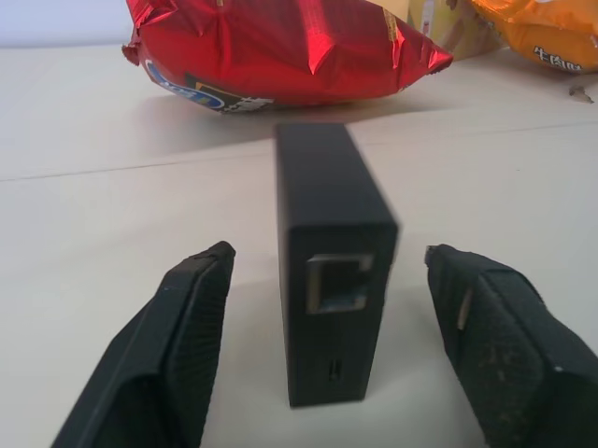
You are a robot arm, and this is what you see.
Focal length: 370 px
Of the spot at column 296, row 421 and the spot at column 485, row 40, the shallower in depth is the spot at column 296, row 421.
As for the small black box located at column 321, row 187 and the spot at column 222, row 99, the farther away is the spot at column 222, row 99.
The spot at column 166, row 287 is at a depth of 0.073 m.
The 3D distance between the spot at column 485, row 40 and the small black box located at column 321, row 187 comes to 0.367 m.
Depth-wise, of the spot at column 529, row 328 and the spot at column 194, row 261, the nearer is the spot at column 529, row 328.
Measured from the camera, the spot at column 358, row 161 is 0.087 m away.
